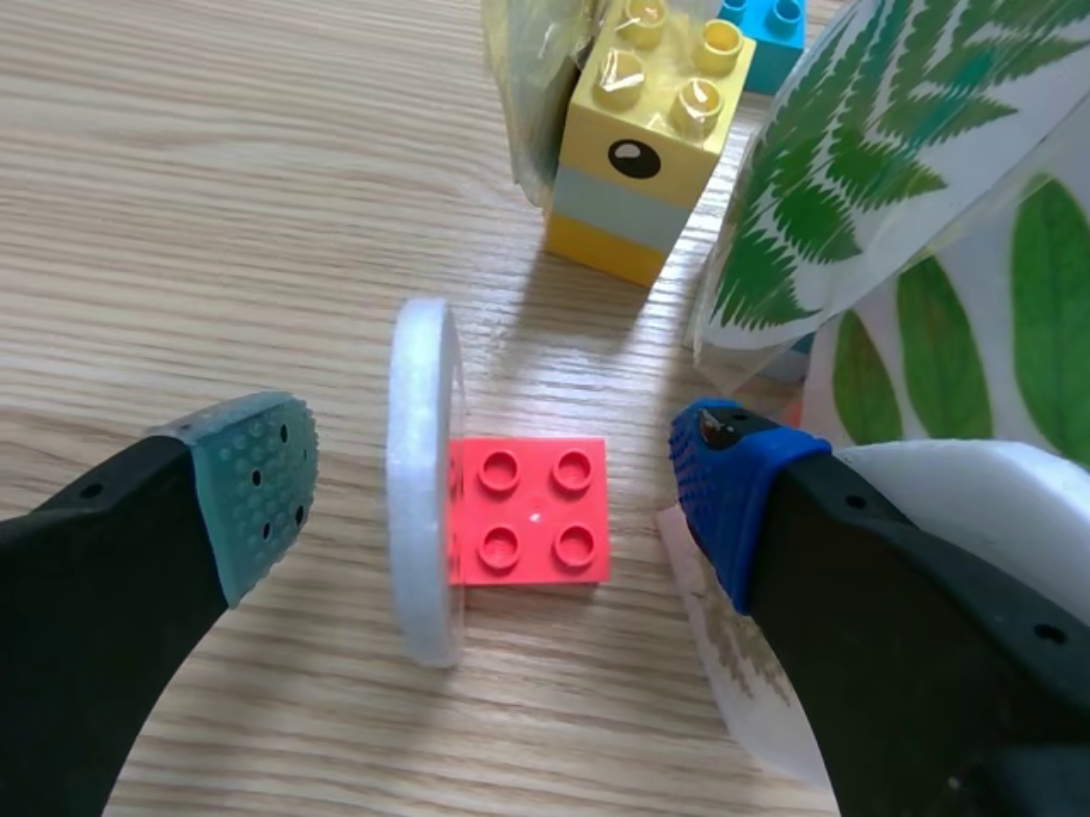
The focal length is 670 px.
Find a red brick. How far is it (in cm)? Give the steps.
Position in the image: (530, 513)
Opposite edges: (528, 438), (528, 584)
Size in the image = 584 - 438 = 146 px
True size ≈ 3.4 cm
Distance = focal length × true size / size in the image = 670 × 3.4 / 146 = 15.6 cm
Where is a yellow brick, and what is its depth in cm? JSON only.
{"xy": [656, 154], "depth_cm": 13.4}
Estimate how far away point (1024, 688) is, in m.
0.061
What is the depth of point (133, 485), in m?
0.087
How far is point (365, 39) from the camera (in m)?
0.202
